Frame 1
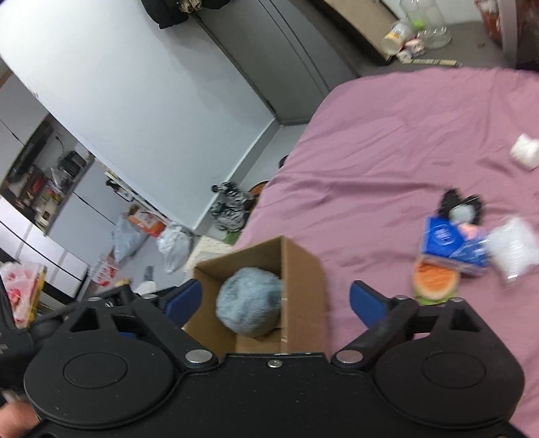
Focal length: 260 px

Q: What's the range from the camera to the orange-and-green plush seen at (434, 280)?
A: 8.2 in
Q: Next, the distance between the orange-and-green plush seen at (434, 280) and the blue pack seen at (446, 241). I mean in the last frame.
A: 1.6 in
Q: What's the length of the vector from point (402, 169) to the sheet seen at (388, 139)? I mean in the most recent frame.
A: 3.0 in
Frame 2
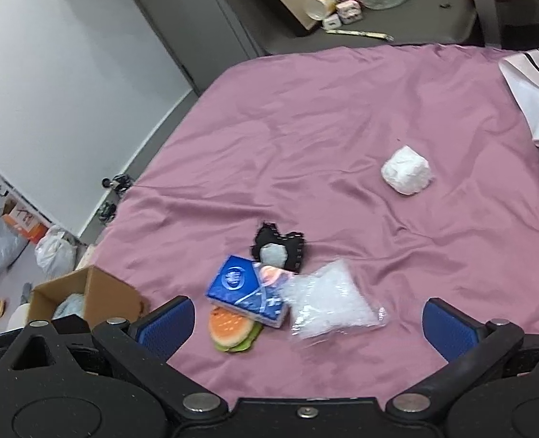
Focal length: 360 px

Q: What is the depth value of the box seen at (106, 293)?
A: 14.0 in
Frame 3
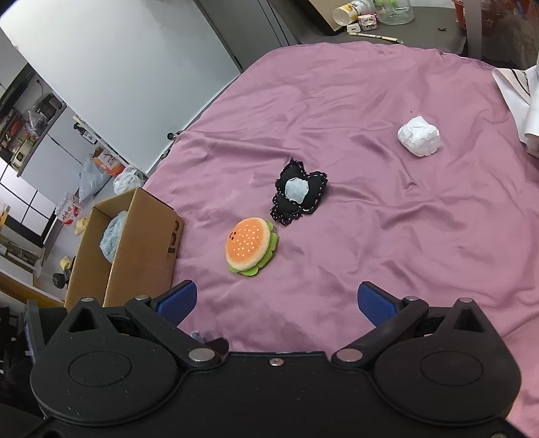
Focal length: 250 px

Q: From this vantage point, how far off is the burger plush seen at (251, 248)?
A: 9.8 in
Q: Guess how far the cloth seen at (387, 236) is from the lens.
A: 8.3 in
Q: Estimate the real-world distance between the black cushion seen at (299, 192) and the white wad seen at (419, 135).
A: 5.8 in
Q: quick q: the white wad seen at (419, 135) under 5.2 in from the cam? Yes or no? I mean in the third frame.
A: No
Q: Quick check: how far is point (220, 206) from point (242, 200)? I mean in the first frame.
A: 4.5 in
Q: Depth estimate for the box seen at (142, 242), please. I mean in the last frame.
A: 10.9 in
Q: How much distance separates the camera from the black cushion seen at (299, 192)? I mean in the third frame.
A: 10.2 in
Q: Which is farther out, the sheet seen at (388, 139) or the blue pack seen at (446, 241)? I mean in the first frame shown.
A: The sheet
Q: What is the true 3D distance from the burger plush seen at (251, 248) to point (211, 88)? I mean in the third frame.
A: 58.4 in
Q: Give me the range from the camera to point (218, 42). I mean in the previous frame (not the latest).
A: 53.8 in
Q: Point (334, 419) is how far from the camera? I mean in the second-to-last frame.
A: 2.1 in
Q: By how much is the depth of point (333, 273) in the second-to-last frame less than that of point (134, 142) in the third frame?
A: 35.9 in
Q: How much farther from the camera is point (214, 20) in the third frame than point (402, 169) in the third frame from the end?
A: 30.8 in
